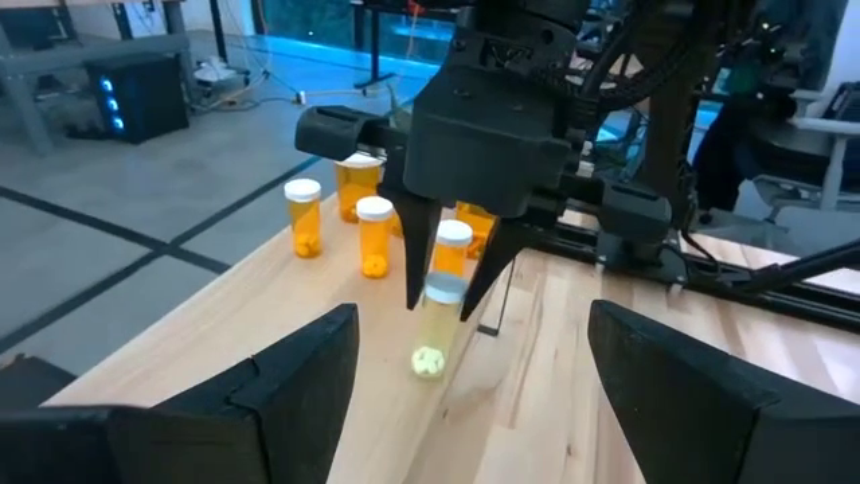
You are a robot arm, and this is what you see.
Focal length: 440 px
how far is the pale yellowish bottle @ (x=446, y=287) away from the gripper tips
Straight-line range from the fingertips to the pale yellowish bottle @ (x=446, y=287): 136 mm.
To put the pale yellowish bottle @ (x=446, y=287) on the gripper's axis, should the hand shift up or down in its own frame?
To aim directly at the pale yellowish bottle @ (x=446, y=287), the end effector must shift, in its own frame, down.
